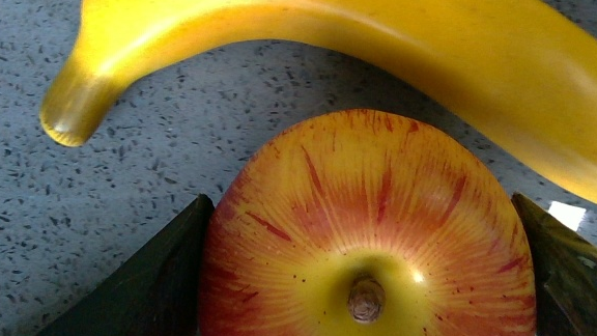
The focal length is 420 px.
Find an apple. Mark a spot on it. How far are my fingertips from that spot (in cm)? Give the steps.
Where the fingertips would meet: pixel (356, 209), depth ≈ 10.2 cm
Apple: pixel (365, 243), depth ≈ 7.2 cm
Ahead = object depth - fingertip depth = 7.2 - 10.2 = -3.0 cm
Right of the fingertips ≈ -0.1 cm
Down from the fingertips ≈ 0.0 cm
Straight-line distance = sqrt(ahead^2 + right^2 + down^2) = sqrt((-3.0)^2 + (-0.1)^2 + 0.0^2) = 3.0 cm
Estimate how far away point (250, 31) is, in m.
0.125
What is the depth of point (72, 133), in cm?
12.9
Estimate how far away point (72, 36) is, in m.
0.150
